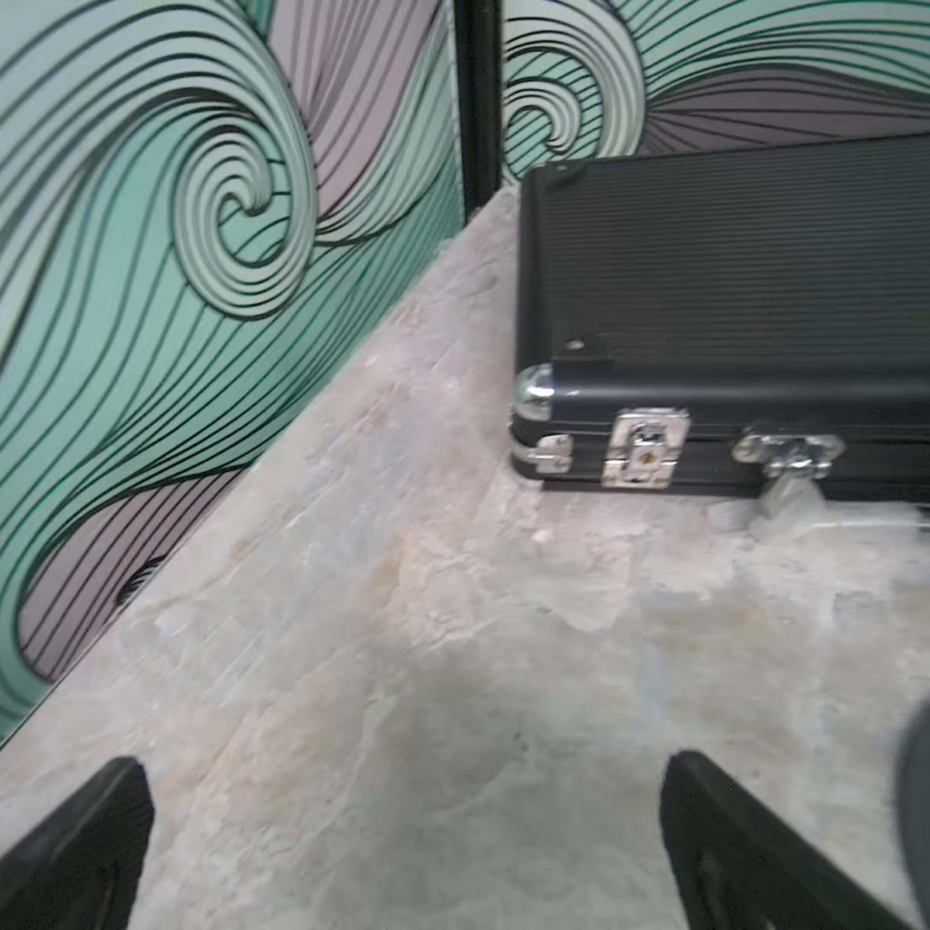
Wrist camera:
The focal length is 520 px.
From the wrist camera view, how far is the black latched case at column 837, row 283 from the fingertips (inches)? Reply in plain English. My estimate: 10.1 in.
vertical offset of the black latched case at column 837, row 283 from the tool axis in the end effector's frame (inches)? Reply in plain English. It's 2.2 in up.
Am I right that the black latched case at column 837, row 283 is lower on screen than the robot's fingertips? No.
